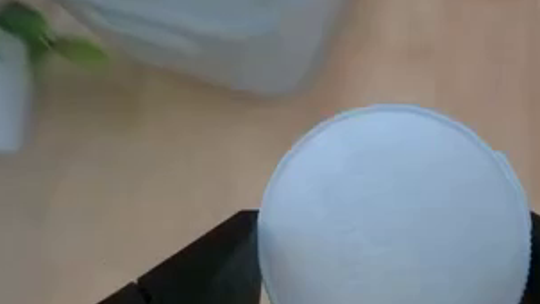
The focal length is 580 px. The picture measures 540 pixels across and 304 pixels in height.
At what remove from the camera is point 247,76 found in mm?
256

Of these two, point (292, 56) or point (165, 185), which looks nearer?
point (292, 56)

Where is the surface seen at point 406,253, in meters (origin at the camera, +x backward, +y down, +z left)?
(-0.074, 0.013, -0.018)

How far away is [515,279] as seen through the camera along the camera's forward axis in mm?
74

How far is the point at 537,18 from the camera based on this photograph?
268 mm

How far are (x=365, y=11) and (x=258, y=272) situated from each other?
218 millimetres

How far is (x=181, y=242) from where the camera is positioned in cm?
26.8

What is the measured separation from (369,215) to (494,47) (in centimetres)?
22.3

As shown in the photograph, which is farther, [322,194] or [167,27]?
[167,27]

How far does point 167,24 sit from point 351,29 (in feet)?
0.337

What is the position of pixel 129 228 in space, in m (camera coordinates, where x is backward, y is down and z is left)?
(-0.276, 0.035, 0.065)

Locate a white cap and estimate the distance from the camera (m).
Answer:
[394, 242], 0.074 m

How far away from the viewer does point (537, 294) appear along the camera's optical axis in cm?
8.6

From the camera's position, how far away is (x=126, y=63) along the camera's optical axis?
30.8cm

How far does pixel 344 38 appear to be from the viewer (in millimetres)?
286

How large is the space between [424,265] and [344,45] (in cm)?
22.3

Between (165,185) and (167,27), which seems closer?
(167,27)

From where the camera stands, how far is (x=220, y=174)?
0.275m
